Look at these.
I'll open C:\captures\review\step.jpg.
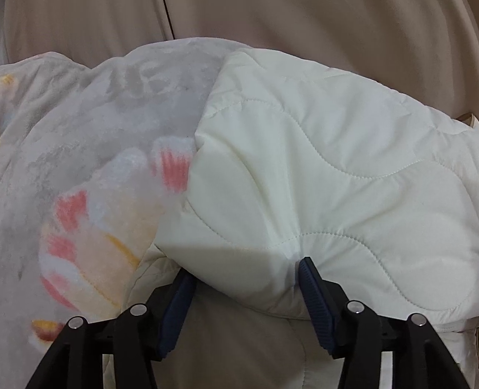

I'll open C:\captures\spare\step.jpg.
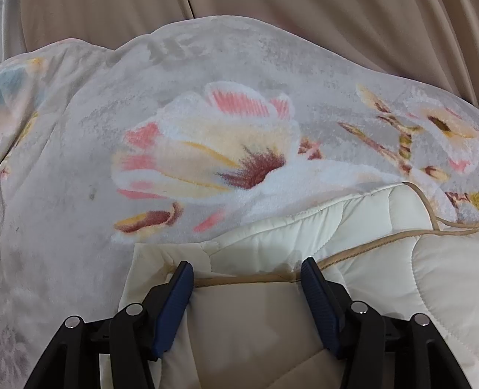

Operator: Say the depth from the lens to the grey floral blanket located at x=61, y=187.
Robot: 185 mm
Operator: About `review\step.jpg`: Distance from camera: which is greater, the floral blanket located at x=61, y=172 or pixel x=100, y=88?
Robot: pixel x=100, y=88
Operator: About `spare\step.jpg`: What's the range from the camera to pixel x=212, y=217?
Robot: 162 mm
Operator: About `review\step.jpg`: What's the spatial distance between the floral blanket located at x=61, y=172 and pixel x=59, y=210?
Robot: 46 mm
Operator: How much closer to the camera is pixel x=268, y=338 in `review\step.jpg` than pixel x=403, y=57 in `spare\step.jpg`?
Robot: 176 mm
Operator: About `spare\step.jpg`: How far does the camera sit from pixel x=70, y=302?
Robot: 112 mm
